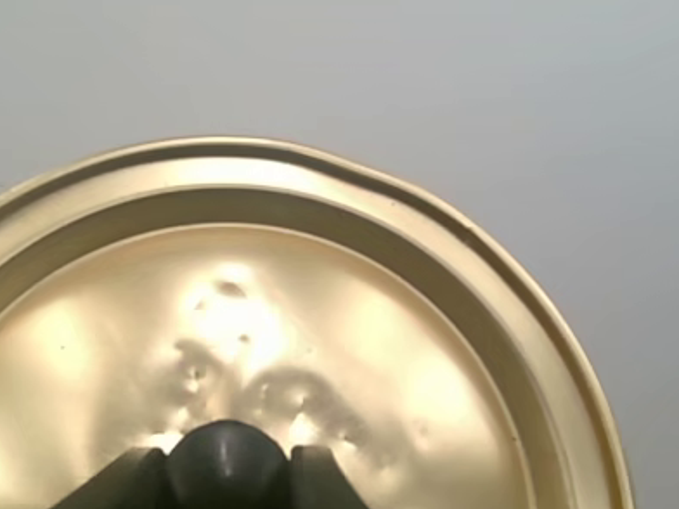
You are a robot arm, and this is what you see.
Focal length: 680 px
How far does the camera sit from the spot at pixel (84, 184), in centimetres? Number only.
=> 15
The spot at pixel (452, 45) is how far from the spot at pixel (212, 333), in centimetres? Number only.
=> 27
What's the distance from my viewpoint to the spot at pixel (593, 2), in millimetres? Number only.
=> 375
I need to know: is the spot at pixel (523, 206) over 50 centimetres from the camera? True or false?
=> false
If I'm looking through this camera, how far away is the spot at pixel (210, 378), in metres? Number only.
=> 0.14
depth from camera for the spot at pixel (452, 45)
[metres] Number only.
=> 0.37
